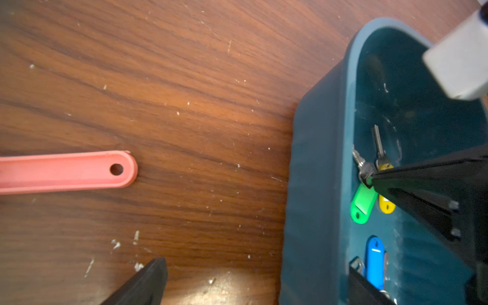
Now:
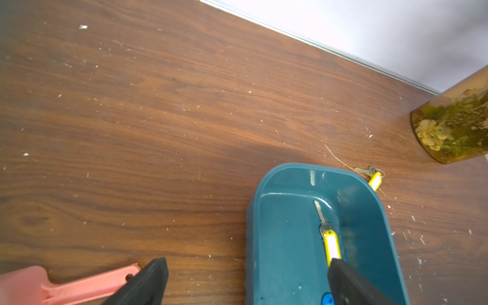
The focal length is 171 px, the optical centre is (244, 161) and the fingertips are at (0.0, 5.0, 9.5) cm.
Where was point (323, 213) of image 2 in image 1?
[382, 142]
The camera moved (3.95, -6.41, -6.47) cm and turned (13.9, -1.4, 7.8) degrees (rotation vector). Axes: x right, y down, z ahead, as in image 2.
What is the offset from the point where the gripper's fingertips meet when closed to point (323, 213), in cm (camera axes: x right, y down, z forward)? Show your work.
Match in image 1: (382, 142)
Lens distortion: small
Without the rotation = (382, 142) rotated by (-13.9, 1.4, -7.8) degrees = (386, 164)
Shift in x = 386 − 323 = 63 px
Pixels from centre = 386 − 244 = 142 px
Depth = (focal length × move right − pixels from centre × move ahead) / shift = (171 × 3.95 − 142 × (-6.47)) / 63 = (675.45 − (-918.74)) / 63 = 1594.19 / 63 = 25.3 cm
Right of the camera ≈ 11.7 cm
Down from the camera ≈ 7.1 cm
From the fingertips = (right, down, depth) − fingertips = (11.7, 7.1, 25.3) − (0.0, 5.0, 9.5) = (11.7, 2.1, 15.8) cm
If I closed now, would that point be between the fingertips? no
